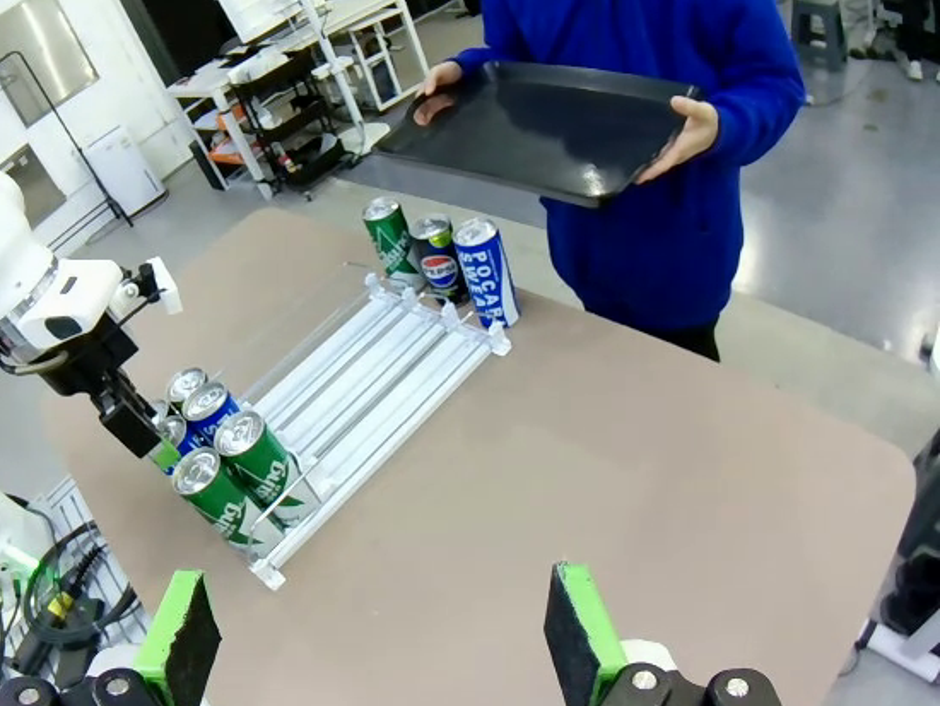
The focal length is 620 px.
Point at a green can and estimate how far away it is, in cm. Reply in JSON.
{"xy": [246, 445], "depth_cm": 54.0}
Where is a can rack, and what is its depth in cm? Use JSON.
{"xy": [356, 387], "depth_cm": 74.3}
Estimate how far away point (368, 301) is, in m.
0.861
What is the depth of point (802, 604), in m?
0.408
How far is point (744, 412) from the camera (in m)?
0.546
